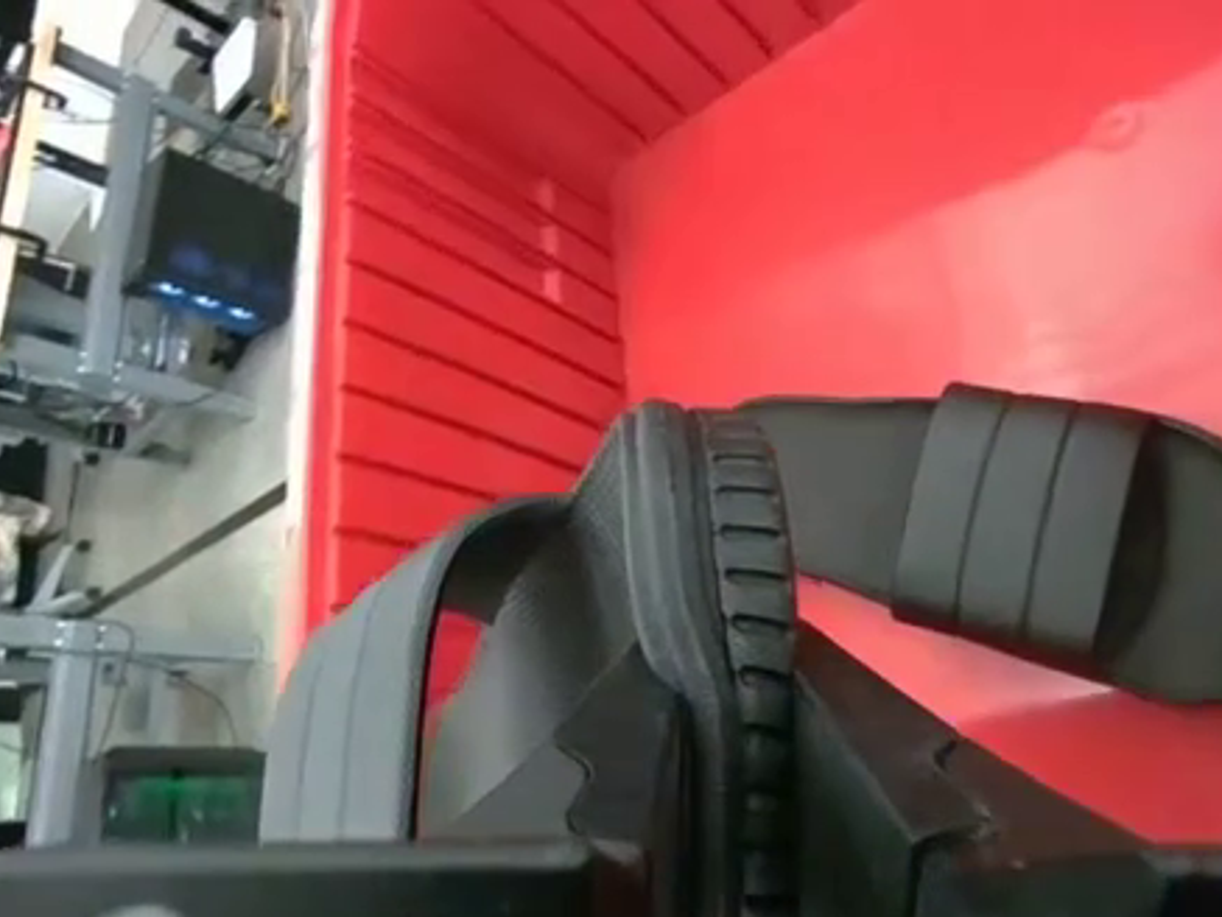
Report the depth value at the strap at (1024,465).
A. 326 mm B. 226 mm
A
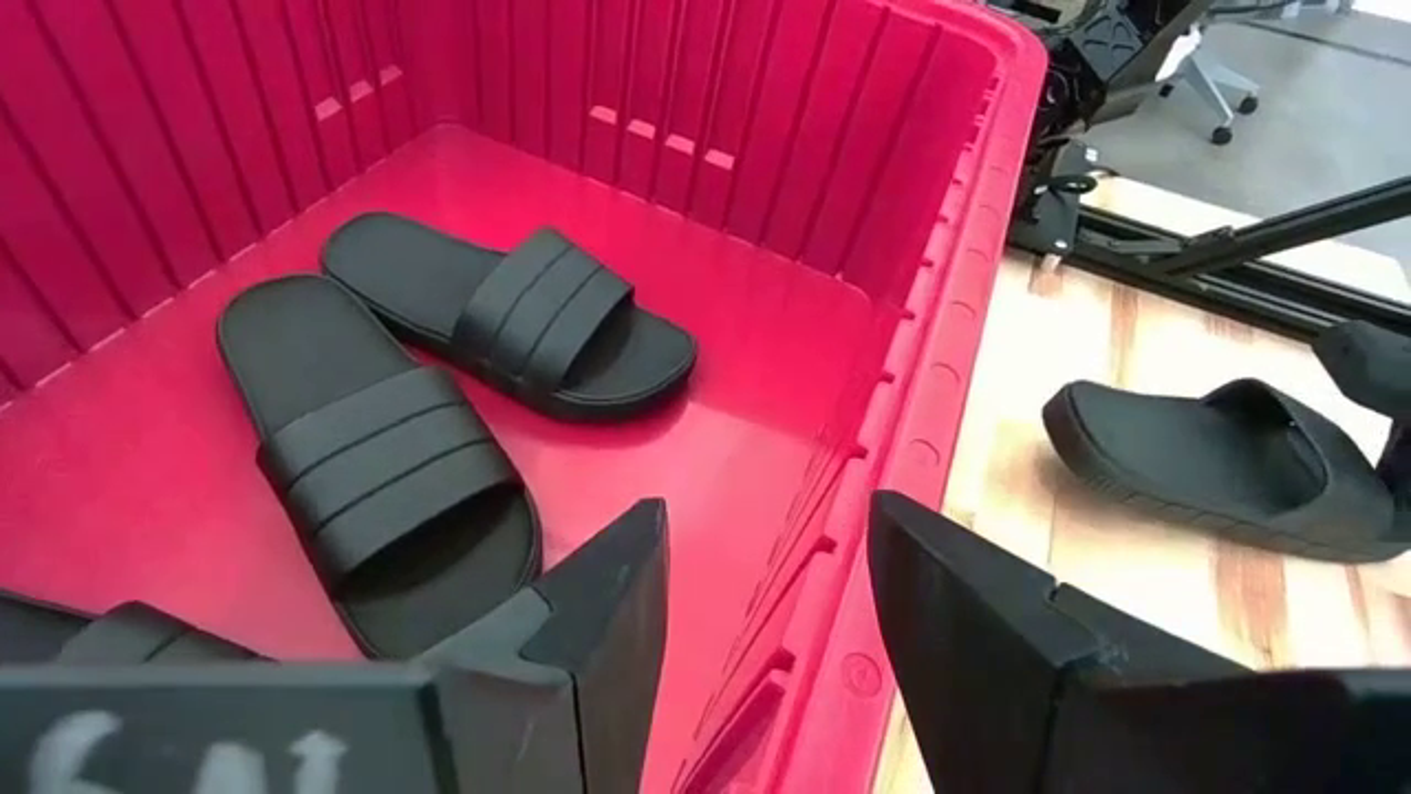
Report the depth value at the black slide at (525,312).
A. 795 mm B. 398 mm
B
